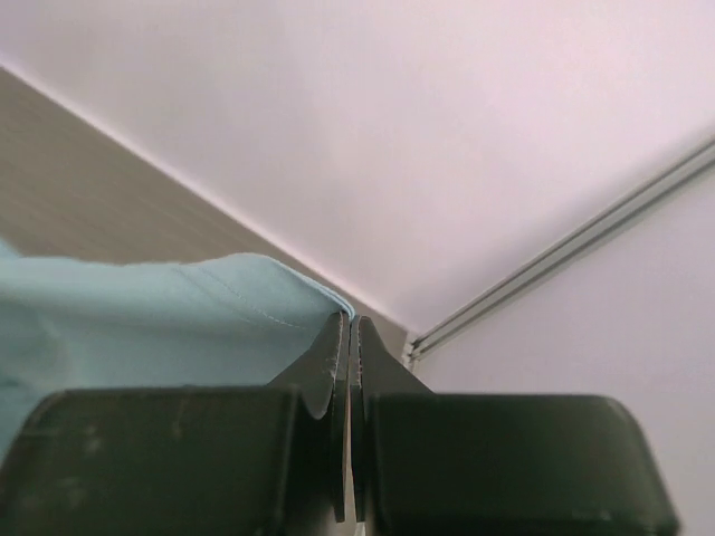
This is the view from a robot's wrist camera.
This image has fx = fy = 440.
### How far apart are the surface at (154, 174) and the surface at (87, 18) in real space, point to point (millimetres)? A rough figure will do. Leave out the unit.
244

### whether the surface at (213, 298) is farther from the viewer than the surface at (87, 18)
No.

### Distance from the surface at (419, 120) to the surface at (18, 96) (millimetres)? A rough figure will do. Leave out the unit.
641

### If I drew a straight line from the surface at (41, 117) to the surface at (647, 312), how long would it be (millimetres)? A rough figure will do. Leave out the unit.
910

### Camera distance of the surface at (41, 117) (millimetres)? A rough figure will do. Leave out the unit.
697

